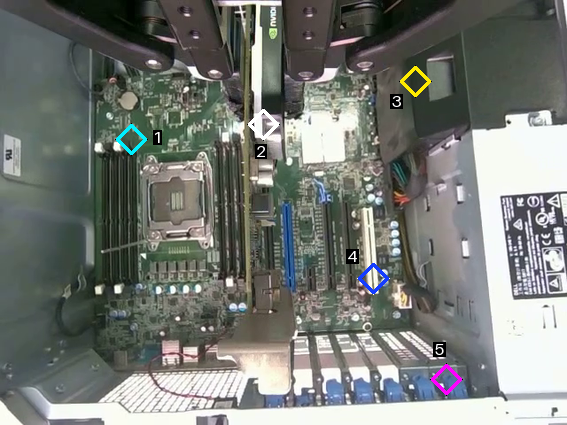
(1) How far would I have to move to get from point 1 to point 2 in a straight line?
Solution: 300 millimeters
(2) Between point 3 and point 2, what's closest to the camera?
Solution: point 2
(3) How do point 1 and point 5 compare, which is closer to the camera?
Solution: point 5
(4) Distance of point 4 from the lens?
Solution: 347 millimeters
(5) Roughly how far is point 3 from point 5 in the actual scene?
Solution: 212 millimeters
